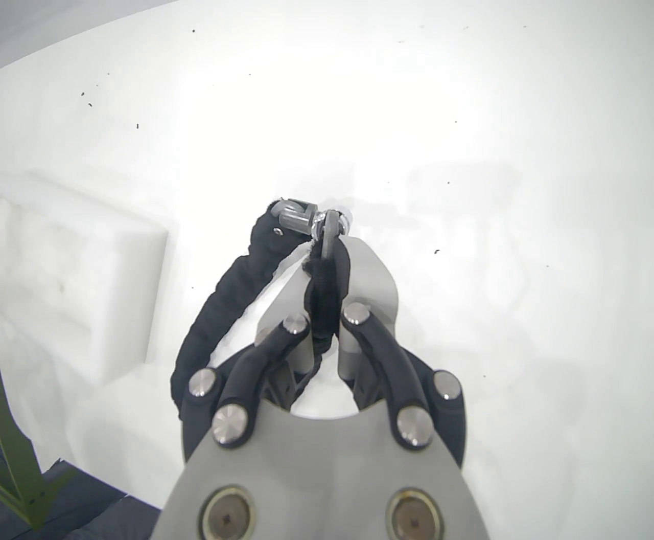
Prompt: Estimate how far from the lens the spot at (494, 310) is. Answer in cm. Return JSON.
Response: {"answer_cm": 18.4}

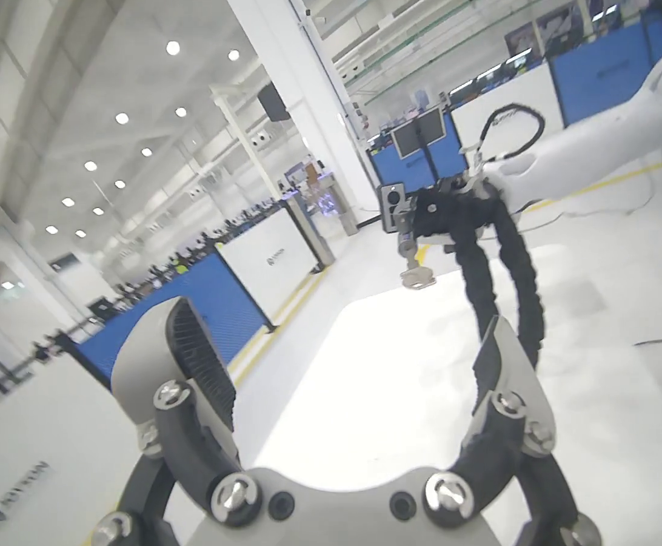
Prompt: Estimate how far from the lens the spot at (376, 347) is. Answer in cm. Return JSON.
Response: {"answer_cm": 62.7}

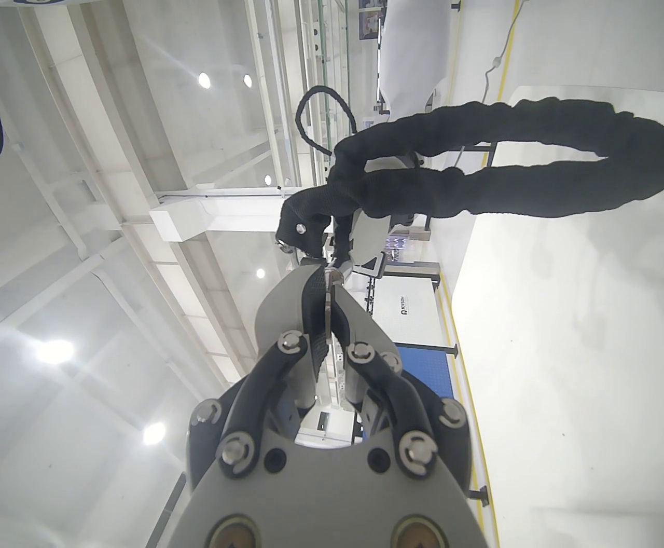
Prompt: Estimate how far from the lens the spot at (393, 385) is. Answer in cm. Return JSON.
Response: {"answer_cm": 7.7}

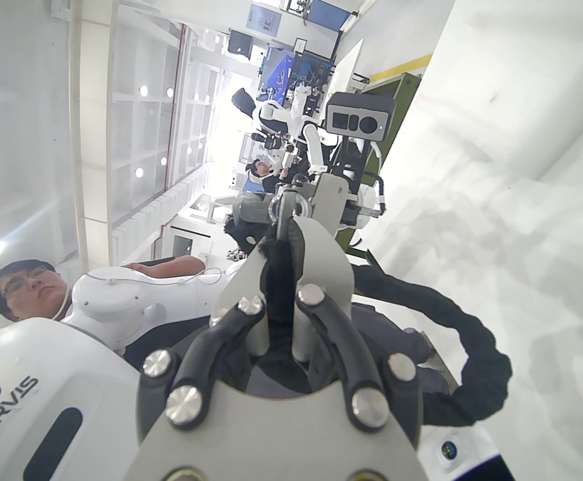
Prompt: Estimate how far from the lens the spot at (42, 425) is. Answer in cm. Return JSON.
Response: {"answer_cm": 18.7}

